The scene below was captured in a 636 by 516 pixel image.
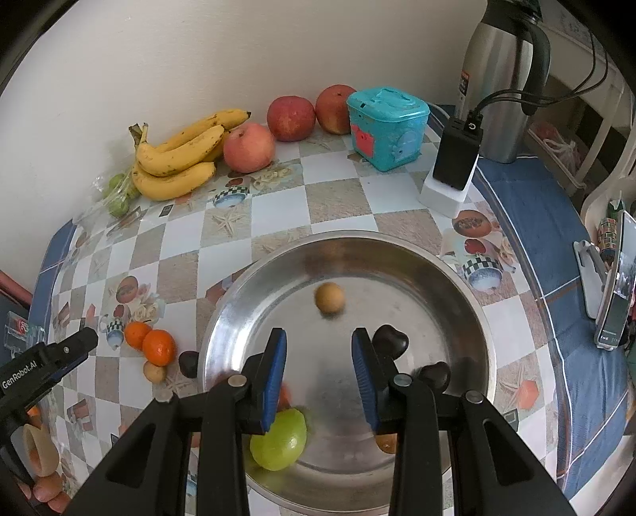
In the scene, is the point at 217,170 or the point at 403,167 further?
the point at 217,170

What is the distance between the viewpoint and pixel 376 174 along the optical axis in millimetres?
274

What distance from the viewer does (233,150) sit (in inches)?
10.61

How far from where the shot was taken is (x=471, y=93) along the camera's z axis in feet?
0.719

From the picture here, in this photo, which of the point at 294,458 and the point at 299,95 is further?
the point at 299,95

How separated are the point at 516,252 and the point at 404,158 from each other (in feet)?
0.571

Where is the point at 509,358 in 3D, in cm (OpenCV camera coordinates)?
(17.6, 7.8, 16.1)

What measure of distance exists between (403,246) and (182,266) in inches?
9.29

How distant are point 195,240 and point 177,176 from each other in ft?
0.388

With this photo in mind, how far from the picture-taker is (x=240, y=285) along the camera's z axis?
196 millimetres

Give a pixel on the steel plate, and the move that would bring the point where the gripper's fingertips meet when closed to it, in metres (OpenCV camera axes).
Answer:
[457,286], offset (0.109, -0.026, 0.039)

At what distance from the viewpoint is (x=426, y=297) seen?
0.631 ft

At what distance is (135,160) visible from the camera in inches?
11.36

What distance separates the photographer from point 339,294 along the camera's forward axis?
0.204m

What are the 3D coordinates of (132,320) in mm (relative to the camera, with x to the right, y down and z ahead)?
(-230, 59, 235)

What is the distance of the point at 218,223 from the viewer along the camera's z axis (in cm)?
27.2

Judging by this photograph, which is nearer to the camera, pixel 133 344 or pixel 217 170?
pixel 133 344

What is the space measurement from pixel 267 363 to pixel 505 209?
31.0cm
